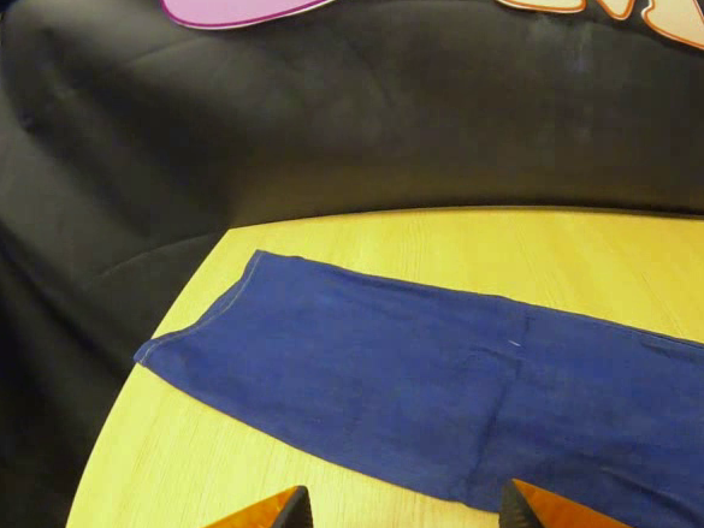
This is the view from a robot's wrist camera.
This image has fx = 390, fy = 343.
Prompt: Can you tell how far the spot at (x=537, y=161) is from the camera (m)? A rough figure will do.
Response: approximately 0.43 m

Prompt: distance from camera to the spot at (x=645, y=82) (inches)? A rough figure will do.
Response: approximately 13 in

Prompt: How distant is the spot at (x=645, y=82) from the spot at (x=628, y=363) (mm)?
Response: approximately 389 mm

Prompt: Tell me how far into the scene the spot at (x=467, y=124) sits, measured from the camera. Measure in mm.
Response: approximately 414 mm

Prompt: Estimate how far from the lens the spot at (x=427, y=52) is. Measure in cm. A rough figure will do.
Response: approximately 36 cm

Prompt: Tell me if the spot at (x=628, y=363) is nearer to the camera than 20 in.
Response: yes

